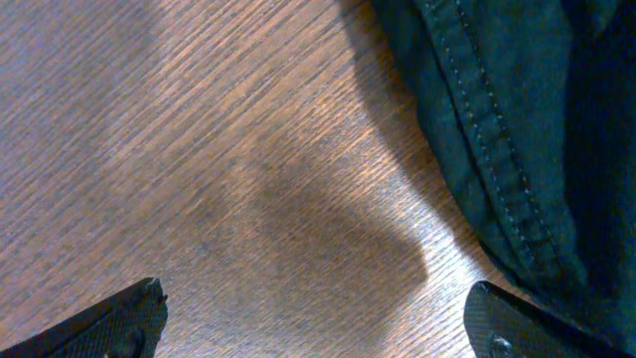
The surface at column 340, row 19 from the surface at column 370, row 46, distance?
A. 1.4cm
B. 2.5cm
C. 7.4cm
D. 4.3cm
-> A.
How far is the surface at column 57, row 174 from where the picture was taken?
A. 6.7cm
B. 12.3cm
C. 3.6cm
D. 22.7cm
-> B.
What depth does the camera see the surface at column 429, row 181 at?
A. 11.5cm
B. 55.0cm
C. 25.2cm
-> A.
